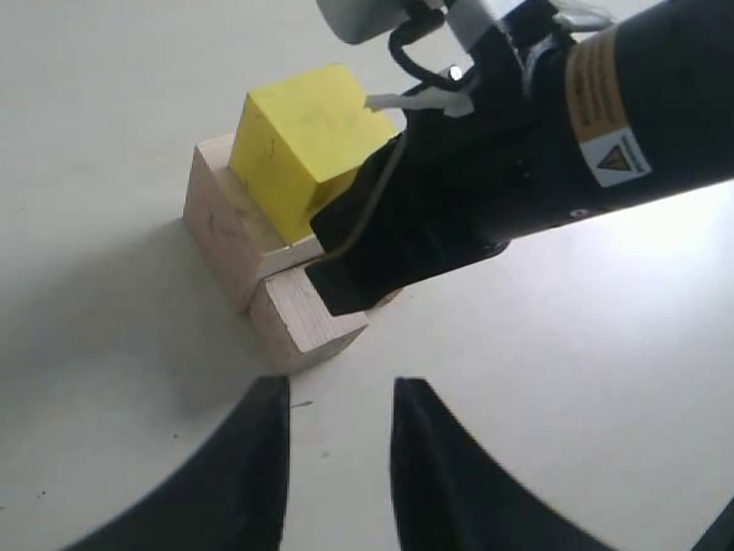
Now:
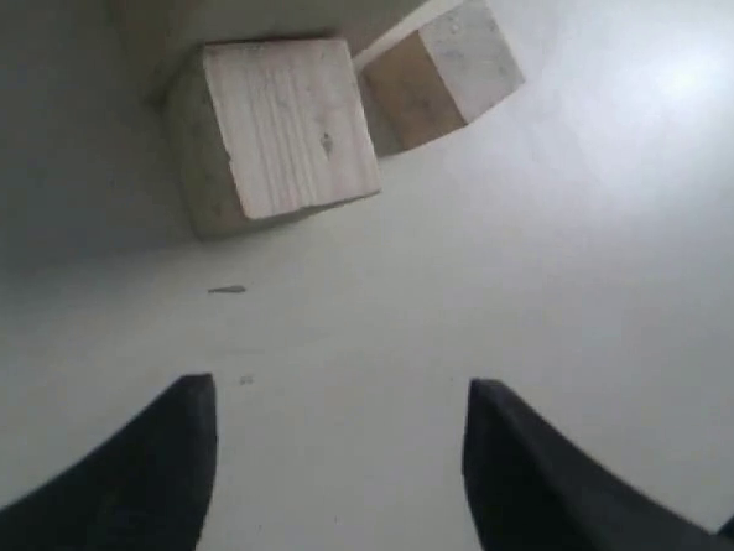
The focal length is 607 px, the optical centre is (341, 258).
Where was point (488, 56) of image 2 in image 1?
hidden
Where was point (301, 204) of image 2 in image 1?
[327, 339]
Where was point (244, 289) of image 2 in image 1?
[312, 401]
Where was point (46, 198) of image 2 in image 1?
[202, 374]
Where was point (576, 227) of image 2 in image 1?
[519, 322]
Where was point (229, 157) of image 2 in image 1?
[286, 325]
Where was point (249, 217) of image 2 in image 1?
[302, 352]
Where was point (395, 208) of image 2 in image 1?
[391, 337]
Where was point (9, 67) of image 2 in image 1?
[174, 315]
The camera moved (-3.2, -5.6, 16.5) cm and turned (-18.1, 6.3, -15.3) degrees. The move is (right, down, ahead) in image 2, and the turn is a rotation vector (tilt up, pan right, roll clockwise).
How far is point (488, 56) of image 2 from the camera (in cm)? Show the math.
Match in image 1: hidden, so can't triangulate
Depth by eye: about 23.5 cm
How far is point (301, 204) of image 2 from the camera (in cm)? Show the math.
Match in image 1: (327, 339)
Lens distortion: small
With the camera's turn undone = (327, 339) rotated by (18.1, -6.3, 15.3) degrees = (264, 132)
Parallax in y = 132 - 204 = -72 px
Pixels from centre = 132 - 258 = -126 px
Depth = (focal length * move down - pixels from centre * move ahead) / parallax = (607 * (-5.6) - (-126) * 16.5) / (-72) = (-3399.2 - (-2079)) / (-72) = -1320.2 / (-72) = 18.3 cm
